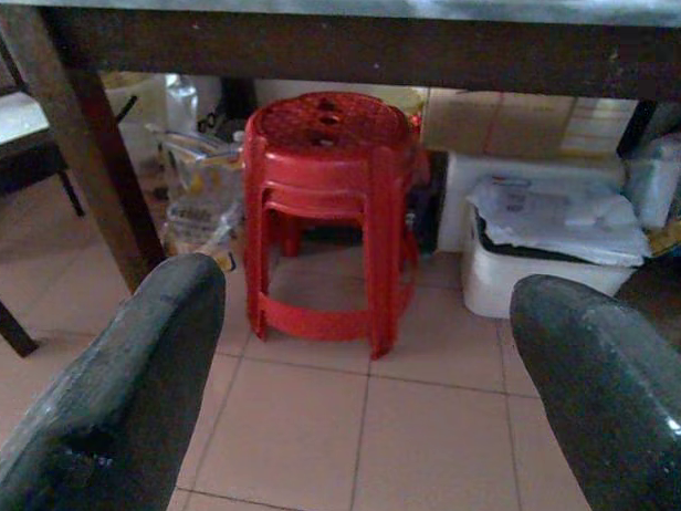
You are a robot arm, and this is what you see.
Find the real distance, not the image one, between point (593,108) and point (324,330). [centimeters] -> 72.7cm
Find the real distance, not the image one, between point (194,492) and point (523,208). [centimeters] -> 82.1cm
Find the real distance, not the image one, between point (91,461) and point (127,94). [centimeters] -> 115.0cm
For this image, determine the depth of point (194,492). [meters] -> 0.781m
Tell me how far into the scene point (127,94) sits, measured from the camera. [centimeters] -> 103.0cm
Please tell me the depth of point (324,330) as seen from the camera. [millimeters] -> 875mm
